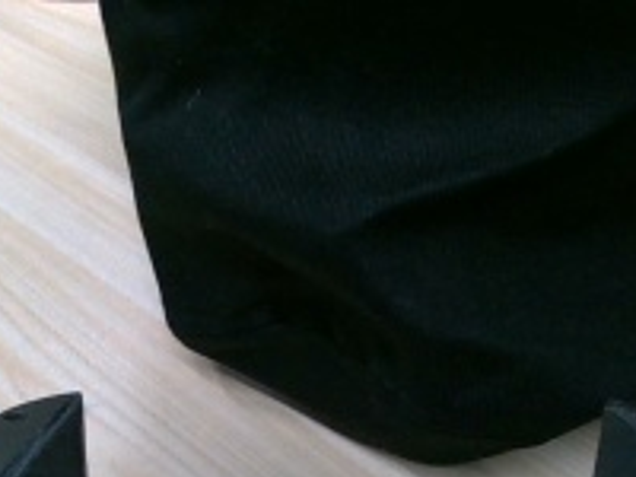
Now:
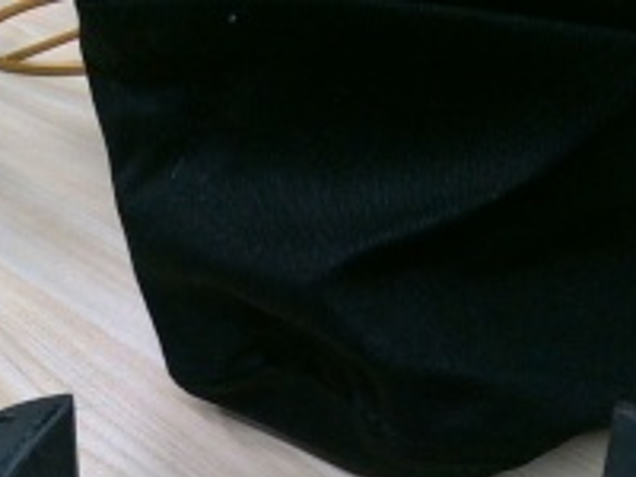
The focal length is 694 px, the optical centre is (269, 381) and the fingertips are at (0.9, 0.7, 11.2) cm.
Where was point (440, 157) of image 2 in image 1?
[489, 105]
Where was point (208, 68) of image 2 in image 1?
out of view
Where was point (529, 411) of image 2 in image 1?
[555, 389]
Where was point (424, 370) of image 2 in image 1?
[450, 338]
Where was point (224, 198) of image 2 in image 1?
[244, 136]
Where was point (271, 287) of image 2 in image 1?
[291, 238]
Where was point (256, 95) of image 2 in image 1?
[289, 20]
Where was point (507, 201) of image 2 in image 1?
[557, 161]
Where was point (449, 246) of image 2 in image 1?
[490, 205]
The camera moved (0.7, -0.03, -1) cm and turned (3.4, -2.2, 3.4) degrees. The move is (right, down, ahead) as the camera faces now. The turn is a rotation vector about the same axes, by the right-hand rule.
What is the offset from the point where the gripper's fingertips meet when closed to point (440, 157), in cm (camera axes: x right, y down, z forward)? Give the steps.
Same point in image 1: (489, 105)
Lens distortion: small
With the camera's turn undone = (489, 105) rotated by (-3.4, 2.2, -3.4) degrees = (498, 135)
Parallax in x = 498 − 440 = 58 px
Pixels from centre = 498 − 269 = 229 px
Depth = (focal length × move right − pixels from centre × move ahead) / parallax = (694 × 0.7 − 229 × (-1)) / 58 = (485.8 − (-229)) / 58 = 714.8 / 58 = 12.3 cm
Right of the camera = (x − centre x) × depth / focal length = (440 − 269) × 12.3 / 694 = 3.0 cm
Down from the camera = (y − centre y) × depth / focal length = (157 − 381) × 12.3 / 694 = -4.0 cm
From the fingertips = (right, down, depth) − fingertips = (3.0, -4.0, 12.3) − (0.9, 0.7, 11.2) = (2.1, -4.7, 1.1) cm
Is that point where the fingertips would close? no
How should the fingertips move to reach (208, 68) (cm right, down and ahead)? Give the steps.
Same point in image 1: out of view, so can't triangulate
Depth ≈ 11.9 cm
Right of the camera = (x − centre x) × depth / focal length = (208 − 269) × 11.9 / 694 = -1.0 cm
Down from the camera = (y − centre y) × depth / focal length = (68 − 381) × 11.9 / 694 = -5.4 cm
From the fingertips = (right, down, depth) − fingertips = (-1.0, -5.4, 11.9) − (0.9, 0.7, 11.2) = (-1.9, -6.1, 0.7) cm
Is that point where the fingertips would close? no
